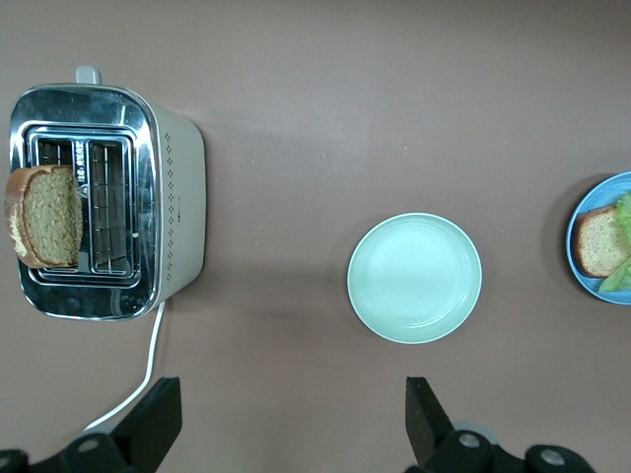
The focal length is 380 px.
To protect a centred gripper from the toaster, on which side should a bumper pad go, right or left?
Left
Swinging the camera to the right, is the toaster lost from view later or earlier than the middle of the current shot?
Earlier
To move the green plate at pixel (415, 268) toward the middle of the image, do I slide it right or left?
Left
